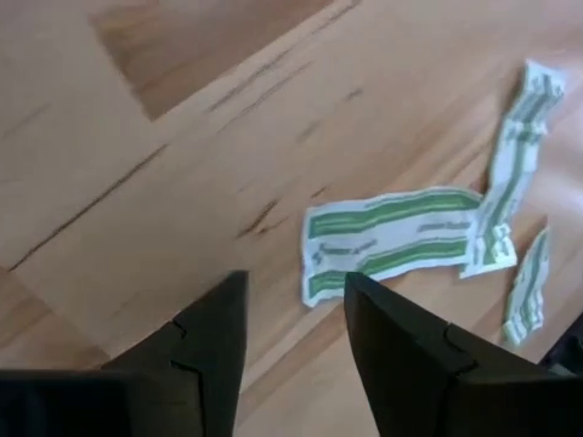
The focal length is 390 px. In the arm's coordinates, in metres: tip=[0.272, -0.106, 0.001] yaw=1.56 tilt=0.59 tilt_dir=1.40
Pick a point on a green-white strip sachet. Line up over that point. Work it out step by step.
Green-white strip sachet: at (384, 236)
Going straight down, the gripper lands at: (291, 287)
Offset right in the picture ≈ 0.033 m
Offset up in the picture ≈ 0.008 m
Picture right, in the arm's axes = (cos(yaw), sin(yaw)) = (cos(1.56), sin(1.56)) = (0.011, 1.000)
Picture up, in the arm's axes = (-sin(yaw), cos(yaw)) = (-1.000, 0.011)
Move = offset right × picture right + offset up × picture up = 0.033 × (0.011, 1.000) + 0.008 × (-1.000, 0.011) = (-0.008, 0.033) m
Target = tip + move = (0.272, -0.106) + (-0.008, 0.033) = (0.264, -0.073) m
Distance to move = √((-0.008)² + 0.033²) = 0.034 m
Lined up already (within 0.02 m)? 0.034 ≥ 0.02, so no
